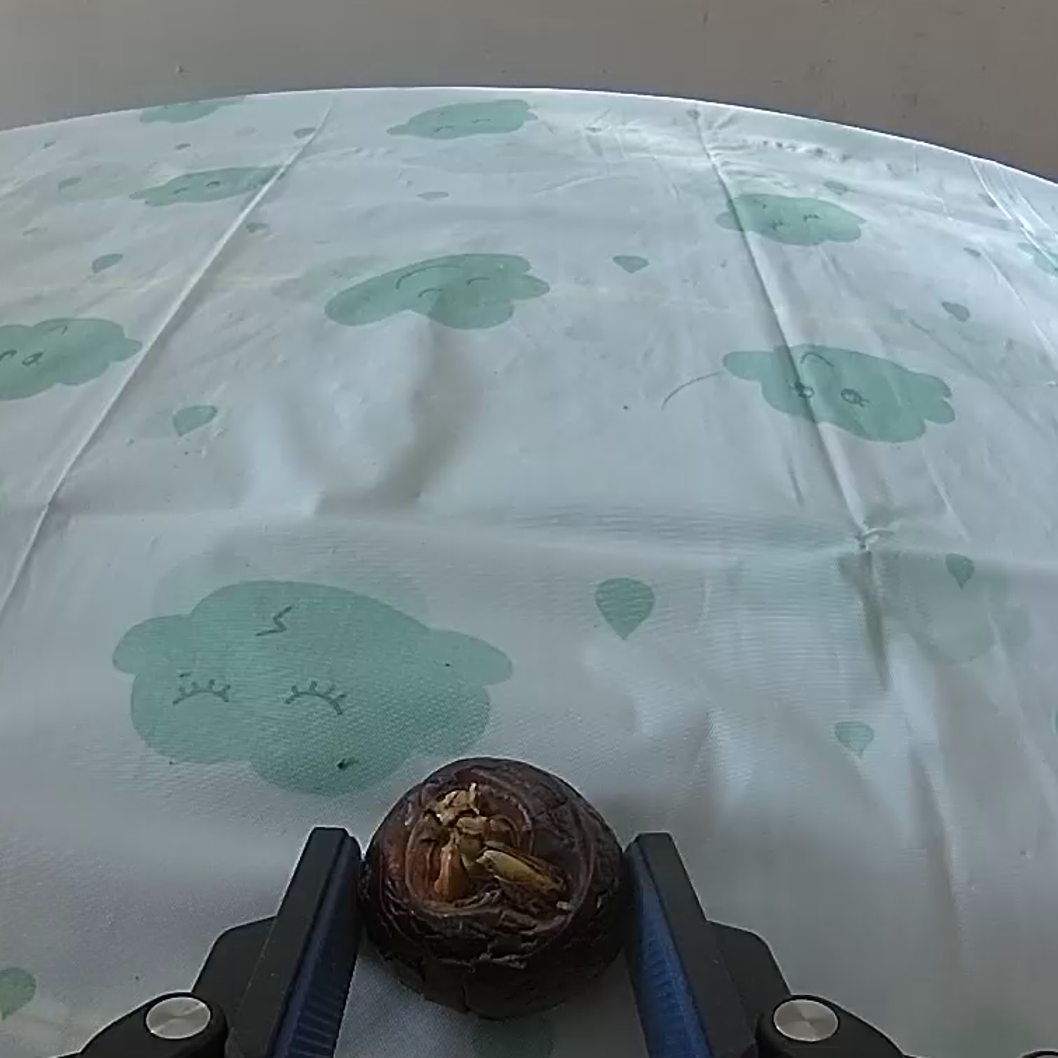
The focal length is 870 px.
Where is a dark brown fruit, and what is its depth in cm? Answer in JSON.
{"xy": [493, 894], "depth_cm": 10.6}
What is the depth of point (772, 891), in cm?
12.6
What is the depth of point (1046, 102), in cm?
62.1
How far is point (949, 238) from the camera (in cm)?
29.7
